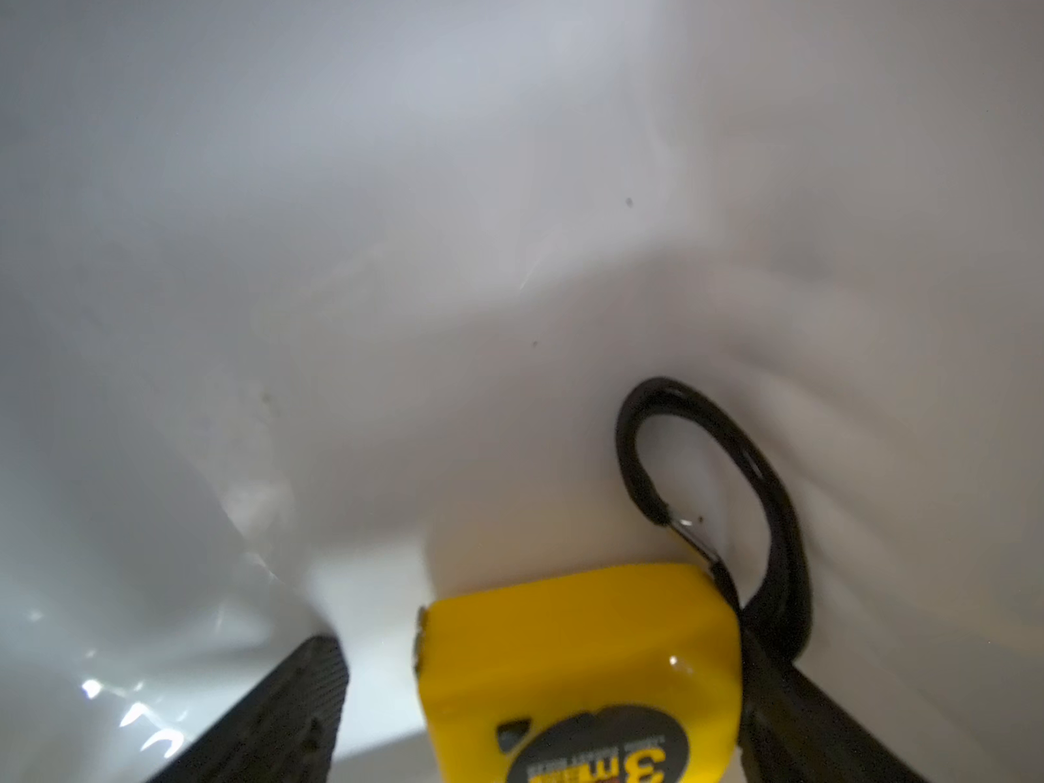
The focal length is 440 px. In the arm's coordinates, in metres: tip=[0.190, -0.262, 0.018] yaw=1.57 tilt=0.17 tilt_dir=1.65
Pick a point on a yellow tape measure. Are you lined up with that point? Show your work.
Yellow tape measure: pixel (582, 664)
Going straight down, the gripper lands at: (534, 656)
Error right in the picture: about 0.006 m
Error up in the picture: about 0.017 m
Picture right, in the arm's axes = (cos(yaw), sin(yaw)) = (cos(1.57), sin(1.57)) = (0.001, 1.000)
Picture up, in the arm's axes = (-sin(yaw), cos(yaw)) = (-1.000, 0.001)
Move = error right * picture right + error up * picture up = 0.006 * (0.001, 1.000) + 0.017 * (-1.000, 0.001) = (-0.017, 0.006) m
New position = tip + move = (0.190, -0.262) + (-0.017, 0.006) = (0.173, -0.256) m
Length of the move = sqrt((-0.017)^2 + 0.006^2) = 0.018 m
Lined up (within 0.02 m)? 0.018 < 0.02, so yes
